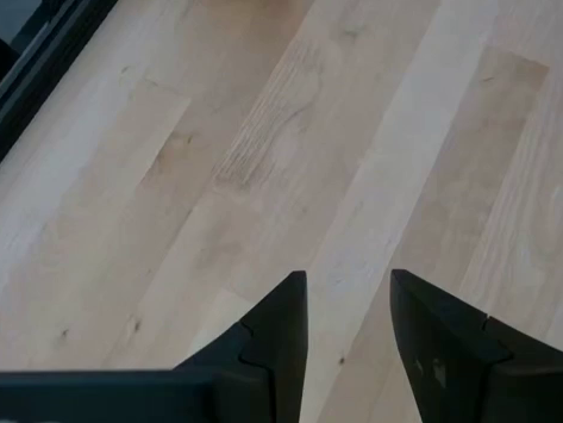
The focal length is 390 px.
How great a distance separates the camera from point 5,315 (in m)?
0.27

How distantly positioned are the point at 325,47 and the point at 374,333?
0.22 m

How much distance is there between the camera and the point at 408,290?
88 mm

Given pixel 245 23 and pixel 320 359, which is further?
pixel 245 23

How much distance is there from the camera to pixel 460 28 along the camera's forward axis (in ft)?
0.95

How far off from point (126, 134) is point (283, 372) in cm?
28.0

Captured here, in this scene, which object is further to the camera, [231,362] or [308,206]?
[308,206]

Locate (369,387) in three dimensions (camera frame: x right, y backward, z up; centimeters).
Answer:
(5.3, -22.6, -10.5)

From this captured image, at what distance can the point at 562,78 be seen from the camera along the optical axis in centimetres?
26.8

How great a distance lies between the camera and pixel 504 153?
258 mm

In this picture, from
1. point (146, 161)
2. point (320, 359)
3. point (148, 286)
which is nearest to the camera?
point (320, 359)

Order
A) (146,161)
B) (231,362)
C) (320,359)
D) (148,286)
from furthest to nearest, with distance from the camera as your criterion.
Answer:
(146,161) → (148,286) → (320,359) → (231,362)

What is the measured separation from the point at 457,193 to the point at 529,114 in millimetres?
82

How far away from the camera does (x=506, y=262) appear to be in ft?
0.78

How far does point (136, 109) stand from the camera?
12.20 inches

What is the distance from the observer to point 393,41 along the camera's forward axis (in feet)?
0.97

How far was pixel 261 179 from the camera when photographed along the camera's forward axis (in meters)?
0.28

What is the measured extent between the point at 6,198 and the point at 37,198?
0.02m

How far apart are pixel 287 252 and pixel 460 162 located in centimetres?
13.5

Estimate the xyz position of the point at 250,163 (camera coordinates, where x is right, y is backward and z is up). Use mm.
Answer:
(-22, -282, 35)

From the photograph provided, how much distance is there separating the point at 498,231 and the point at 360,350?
0.12 m

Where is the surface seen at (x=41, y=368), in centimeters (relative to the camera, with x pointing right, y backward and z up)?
(-15.3, -25.4, -10.0)

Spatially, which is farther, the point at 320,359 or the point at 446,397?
the point at 320,359
